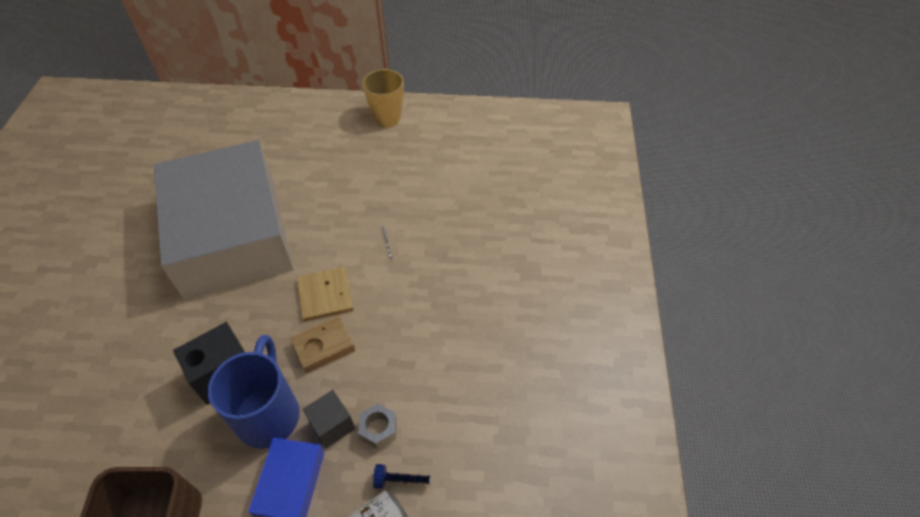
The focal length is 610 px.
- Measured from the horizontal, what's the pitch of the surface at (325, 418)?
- 0°
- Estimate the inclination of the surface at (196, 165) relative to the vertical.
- 90°
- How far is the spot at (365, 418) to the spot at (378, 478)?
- 67 millimeters
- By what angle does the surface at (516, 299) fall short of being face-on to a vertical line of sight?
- 0°
